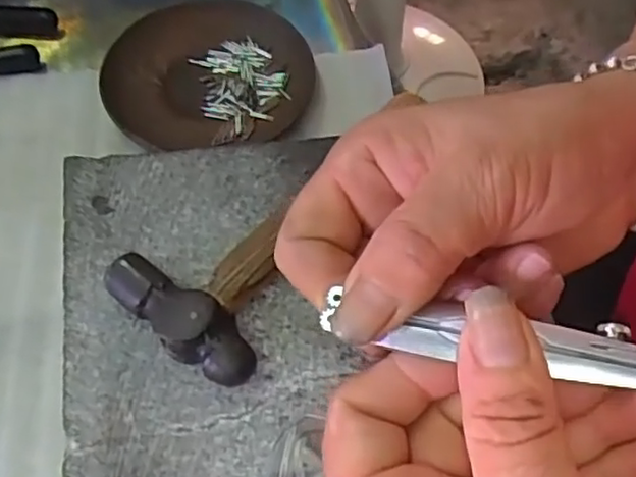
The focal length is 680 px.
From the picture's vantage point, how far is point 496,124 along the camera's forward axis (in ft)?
0.61

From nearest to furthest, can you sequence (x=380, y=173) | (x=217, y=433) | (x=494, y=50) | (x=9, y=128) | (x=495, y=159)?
(x=495, y=159) → (x=380, y=173) → (x=217, y=433) → (x=9, y=128) → (x=494, y=50)

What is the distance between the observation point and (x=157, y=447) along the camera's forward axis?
23.4cm

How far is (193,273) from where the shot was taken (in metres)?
0.27

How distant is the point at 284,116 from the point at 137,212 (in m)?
0.12

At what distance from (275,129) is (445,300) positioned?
214 mm

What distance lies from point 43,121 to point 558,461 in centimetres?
32.8

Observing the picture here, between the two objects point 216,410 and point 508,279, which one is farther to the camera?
point 216,410

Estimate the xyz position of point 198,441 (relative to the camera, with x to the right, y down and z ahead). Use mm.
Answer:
(-42, 71, 236)

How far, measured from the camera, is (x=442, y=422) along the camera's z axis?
0.18 m

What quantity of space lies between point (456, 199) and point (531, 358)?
0.04 m

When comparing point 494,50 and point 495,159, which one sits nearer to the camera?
point 495,159

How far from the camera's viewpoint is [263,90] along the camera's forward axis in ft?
1.27

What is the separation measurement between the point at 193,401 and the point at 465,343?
0.12 m

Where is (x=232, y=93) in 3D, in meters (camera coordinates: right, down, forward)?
(-0.049, -0.083, 0.385)

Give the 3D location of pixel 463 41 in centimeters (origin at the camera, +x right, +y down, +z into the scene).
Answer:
(25.7, -34.9, 119.2)

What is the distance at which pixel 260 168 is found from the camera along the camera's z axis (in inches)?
11.72

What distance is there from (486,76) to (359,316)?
3.603ft

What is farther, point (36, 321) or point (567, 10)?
point (567, 10)

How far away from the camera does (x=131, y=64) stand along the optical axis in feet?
1.29

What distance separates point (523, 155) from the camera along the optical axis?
0.585 feet

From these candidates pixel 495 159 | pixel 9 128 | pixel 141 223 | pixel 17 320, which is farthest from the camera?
pixel 9 128

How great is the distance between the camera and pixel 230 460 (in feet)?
0.77
